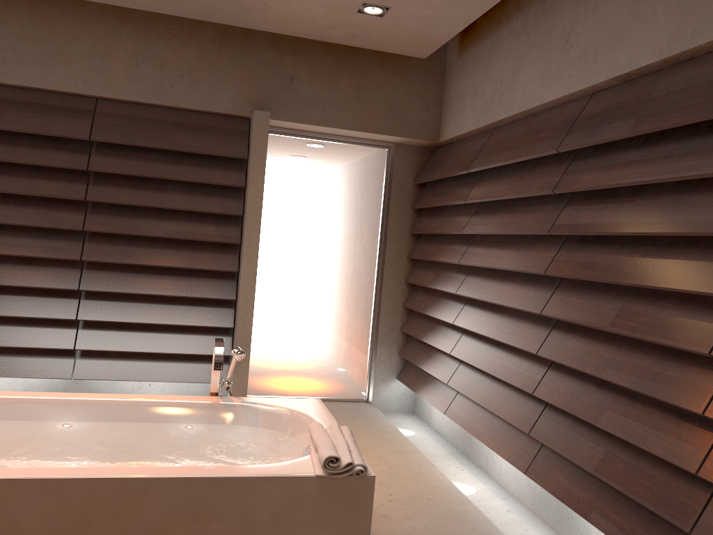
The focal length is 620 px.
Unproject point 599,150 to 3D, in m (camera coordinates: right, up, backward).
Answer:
(1.06, 0.51, -2.70)

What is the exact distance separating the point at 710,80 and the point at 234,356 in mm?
2069

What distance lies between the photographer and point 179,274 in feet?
13.5

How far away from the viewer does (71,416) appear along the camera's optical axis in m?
2.41

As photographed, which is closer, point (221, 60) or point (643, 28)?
point (643, 28)

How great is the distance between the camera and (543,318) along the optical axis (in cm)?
300

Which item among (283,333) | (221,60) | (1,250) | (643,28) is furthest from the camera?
(283,333)

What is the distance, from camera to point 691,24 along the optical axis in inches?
86.8

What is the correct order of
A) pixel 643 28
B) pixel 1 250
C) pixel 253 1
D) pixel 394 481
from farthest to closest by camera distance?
1. pixel 1 250
2. pixel 253 1
3. pixel 394 481
4. pixel 643 28

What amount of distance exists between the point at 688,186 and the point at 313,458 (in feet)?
5.25

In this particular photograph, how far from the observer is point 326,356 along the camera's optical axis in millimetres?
4685

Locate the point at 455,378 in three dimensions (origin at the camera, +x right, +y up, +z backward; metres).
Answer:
(0.61, -0.68, -3.79)

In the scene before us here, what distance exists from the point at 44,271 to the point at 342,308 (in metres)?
2.05

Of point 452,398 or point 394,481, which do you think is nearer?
point 394,481

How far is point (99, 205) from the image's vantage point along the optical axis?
3.98 metres

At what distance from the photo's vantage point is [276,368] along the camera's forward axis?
4.60 m

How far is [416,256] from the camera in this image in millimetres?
4568

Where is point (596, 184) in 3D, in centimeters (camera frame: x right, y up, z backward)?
(99, 34, -254)

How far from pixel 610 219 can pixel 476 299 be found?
119cm

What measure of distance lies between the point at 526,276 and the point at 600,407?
0.89m

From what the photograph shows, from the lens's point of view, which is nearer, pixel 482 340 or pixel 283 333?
pixel 482 340

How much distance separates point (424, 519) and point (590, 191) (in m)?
1.64

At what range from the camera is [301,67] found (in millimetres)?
4236
